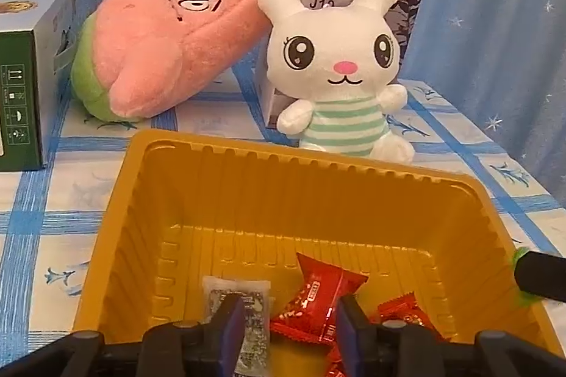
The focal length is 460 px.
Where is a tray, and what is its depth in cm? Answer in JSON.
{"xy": [197, 205], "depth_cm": 33.0}
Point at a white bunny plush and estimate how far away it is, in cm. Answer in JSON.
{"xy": [333, 60], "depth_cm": 37.2}
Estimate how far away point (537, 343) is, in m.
0.244
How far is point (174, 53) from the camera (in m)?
0.391
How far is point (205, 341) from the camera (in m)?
0.099
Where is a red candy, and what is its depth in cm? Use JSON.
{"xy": [305, 318], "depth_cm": 26.9}
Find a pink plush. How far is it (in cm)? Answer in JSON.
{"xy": [160, 43], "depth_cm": 38.6}
